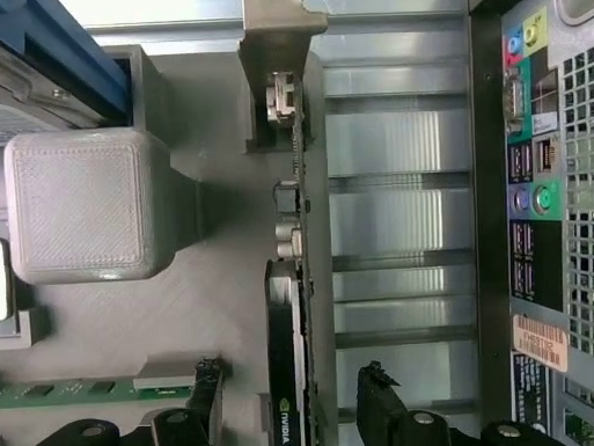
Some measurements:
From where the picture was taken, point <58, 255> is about 8.0 cm away.
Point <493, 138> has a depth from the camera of 22.1 cm.
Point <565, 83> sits 18.1 cm from the camera.
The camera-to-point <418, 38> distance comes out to 23.4 cm.
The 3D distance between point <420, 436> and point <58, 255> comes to 8.1 cm.
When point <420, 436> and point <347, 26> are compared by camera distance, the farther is point <347, 26>.
